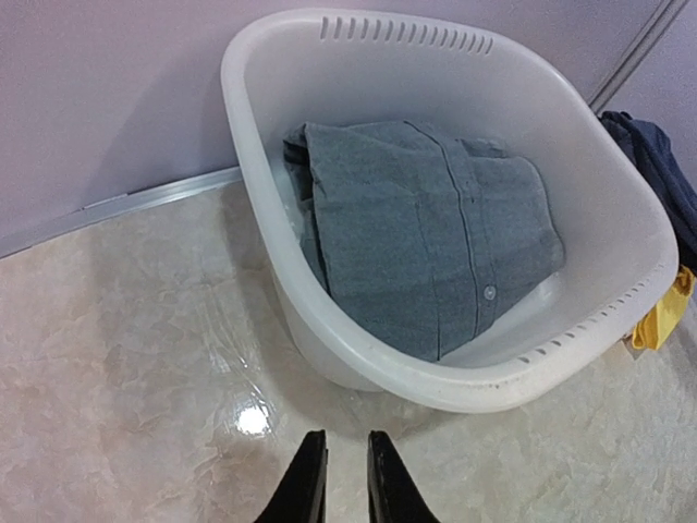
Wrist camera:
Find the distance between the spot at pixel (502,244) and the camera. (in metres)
It's 0.311 m away.

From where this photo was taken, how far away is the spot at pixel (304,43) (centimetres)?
Around 23.8 cm.

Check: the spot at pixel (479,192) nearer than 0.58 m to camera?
Yes

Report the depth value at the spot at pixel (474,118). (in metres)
0.383 m, roughly.

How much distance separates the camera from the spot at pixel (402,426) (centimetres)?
It's about 25.8 cm away.

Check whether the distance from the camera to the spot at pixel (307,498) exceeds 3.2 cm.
Yes

